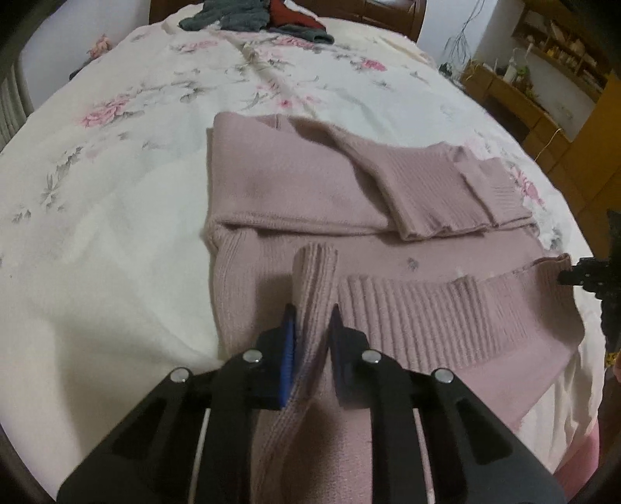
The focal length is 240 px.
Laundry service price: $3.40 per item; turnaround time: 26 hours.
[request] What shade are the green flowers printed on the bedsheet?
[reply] They're pink, not green.
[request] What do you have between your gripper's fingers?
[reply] Part of the pink knitted garment.
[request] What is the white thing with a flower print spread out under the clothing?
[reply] A bedsheet.
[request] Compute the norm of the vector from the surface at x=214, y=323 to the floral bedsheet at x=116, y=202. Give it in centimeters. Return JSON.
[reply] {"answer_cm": 14.1}
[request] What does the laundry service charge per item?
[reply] $3.40
